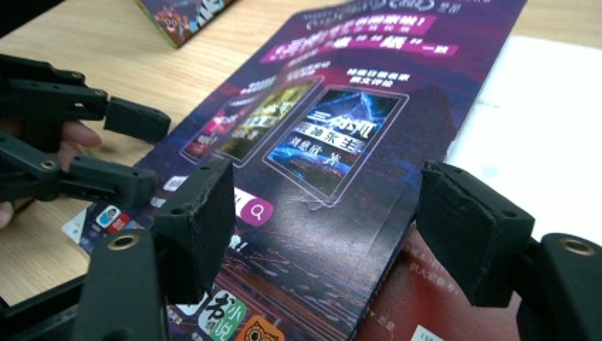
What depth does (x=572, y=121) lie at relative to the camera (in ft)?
0.448

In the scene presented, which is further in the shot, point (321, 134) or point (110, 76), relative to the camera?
point (110, 76)

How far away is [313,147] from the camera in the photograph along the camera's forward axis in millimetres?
159

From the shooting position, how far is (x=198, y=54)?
29.5cm

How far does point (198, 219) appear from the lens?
0.074 metres

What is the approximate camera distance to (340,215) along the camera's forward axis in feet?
0.377

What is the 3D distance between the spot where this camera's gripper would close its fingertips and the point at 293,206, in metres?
0.021

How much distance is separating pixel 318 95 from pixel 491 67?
95 millimetres

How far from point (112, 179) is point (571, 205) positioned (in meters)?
0.204

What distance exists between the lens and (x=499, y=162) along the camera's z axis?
131mm

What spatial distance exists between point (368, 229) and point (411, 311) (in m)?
0.032

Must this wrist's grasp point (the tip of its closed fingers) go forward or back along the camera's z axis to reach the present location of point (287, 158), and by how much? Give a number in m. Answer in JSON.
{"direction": "forward", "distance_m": 0.048}

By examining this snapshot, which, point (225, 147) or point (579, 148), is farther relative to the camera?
point (225, 147)

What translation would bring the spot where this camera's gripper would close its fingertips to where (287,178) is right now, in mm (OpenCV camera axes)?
(-15, -5, 35)

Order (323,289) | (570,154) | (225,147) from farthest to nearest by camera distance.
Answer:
(225,147) > (570,154) > (323,289)

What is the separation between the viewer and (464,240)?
77 mm

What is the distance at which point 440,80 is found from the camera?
16.1 cm

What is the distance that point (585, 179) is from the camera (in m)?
0.121

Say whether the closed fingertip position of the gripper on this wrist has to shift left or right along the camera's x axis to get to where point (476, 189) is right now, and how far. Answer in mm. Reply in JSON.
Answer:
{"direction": "right", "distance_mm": 36}

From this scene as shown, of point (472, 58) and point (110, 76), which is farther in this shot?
point (110, 76)

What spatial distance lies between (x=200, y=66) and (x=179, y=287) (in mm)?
250

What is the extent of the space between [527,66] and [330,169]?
121 millimetres

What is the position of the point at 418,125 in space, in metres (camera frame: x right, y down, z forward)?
(0.054, -0.021, 0.140)

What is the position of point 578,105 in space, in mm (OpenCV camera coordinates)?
(129, -30, 141)

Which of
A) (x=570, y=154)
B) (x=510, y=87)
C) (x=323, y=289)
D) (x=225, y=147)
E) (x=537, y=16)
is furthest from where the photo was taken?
(x=537, y=16)

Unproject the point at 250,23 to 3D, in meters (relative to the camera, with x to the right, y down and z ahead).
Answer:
(-0.050, -0.151, 0.313)

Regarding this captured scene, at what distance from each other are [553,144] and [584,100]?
0.110 ft
